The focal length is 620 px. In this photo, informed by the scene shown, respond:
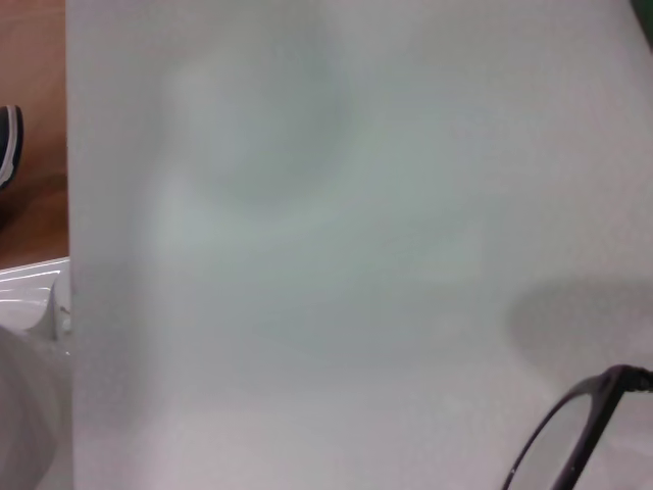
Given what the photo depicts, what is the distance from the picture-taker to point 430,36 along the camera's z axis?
288mm

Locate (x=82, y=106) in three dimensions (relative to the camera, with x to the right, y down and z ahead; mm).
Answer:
(-116, -64, 287)

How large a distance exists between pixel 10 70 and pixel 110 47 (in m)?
1.082

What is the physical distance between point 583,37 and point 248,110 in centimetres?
15.6

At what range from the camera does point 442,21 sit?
290mm

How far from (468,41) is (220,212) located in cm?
13.8

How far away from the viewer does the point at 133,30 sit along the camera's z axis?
297 mm

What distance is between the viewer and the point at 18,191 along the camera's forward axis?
113.8 cm

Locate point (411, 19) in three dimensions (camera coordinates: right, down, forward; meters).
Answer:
(0.037, -0.106, 0.291)

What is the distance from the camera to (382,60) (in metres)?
0.286

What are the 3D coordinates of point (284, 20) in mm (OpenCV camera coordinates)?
(-23, -107, 295)

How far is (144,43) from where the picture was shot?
295 mm

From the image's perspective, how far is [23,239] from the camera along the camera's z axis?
1113 millimetres

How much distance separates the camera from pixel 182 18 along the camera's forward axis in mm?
298

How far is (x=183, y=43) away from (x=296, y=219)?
0.344 ft

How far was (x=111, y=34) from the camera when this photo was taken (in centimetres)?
29.7

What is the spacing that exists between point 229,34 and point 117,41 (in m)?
0.053
